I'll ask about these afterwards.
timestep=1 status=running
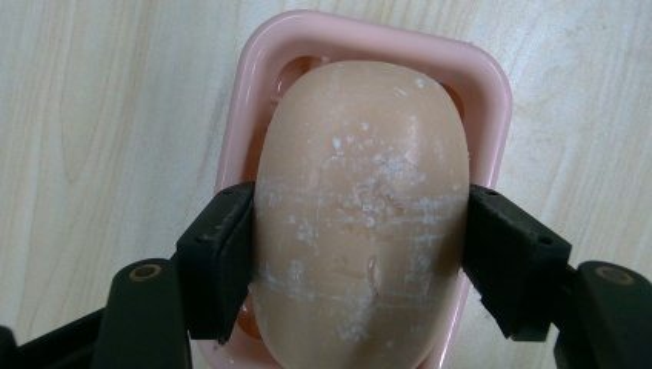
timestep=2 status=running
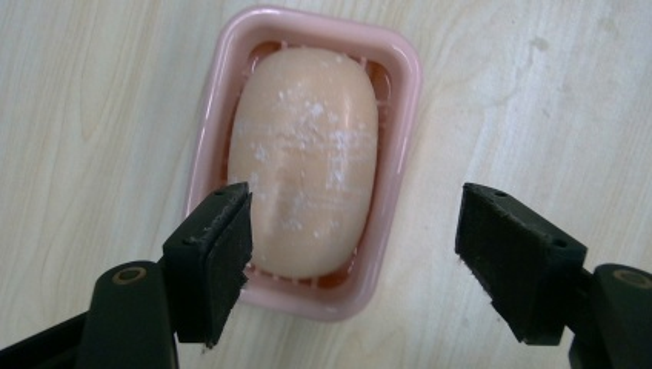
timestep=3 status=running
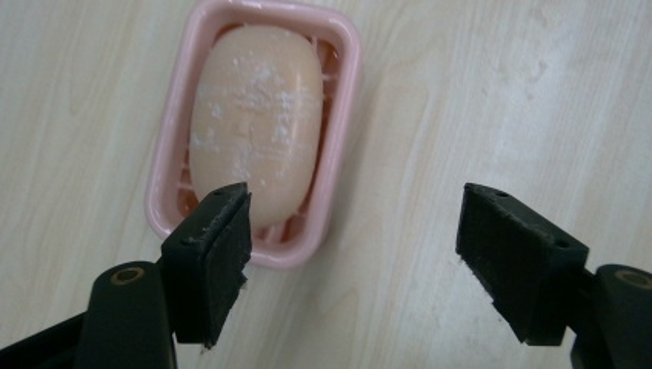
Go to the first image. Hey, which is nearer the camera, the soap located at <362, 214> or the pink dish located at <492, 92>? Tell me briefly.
The soap, I think.
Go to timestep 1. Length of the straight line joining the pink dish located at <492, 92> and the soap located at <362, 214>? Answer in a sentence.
My estimate is 2.4 in.
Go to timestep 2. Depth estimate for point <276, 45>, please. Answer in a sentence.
I'd estimate 6.0 in.
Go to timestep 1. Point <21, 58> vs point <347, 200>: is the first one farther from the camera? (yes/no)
yes
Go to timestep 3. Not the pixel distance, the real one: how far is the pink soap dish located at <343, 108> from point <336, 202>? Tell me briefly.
Roughly 2.1 in in a straight line.
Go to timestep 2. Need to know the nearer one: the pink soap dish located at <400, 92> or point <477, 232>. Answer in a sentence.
The nearer one is point <477, 232>.
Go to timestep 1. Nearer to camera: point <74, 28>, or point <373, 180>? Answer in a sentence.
Pretty sure it's point <373, 180>.
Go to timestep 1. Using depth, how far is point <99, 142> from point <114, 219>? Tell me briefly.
Roughly 1.3 in in a straight line.
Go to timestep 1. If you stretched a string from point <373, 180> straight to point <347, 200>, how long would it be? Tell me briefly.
~0.3 in
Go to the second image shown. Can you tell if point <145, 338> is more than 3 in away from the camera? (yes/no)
no
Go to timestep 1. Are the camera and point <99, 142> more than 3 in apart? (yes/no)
yes
